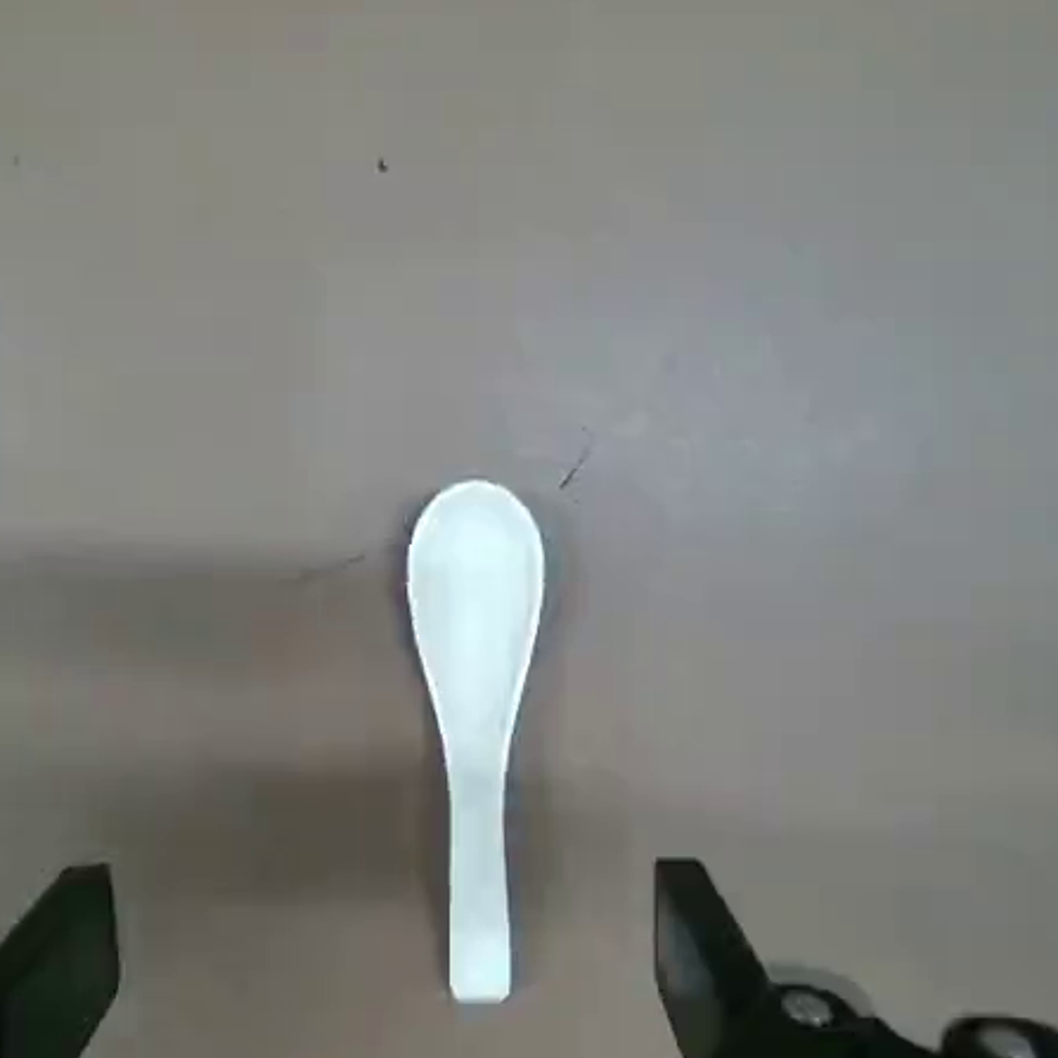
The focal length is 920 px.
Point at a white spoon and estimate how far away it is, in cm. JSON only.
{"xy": [474, 550], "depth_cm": 23.4}
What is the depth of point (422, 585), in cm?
23.7
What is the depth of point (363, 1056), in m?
0.262
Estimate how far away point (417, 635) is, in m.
0.239
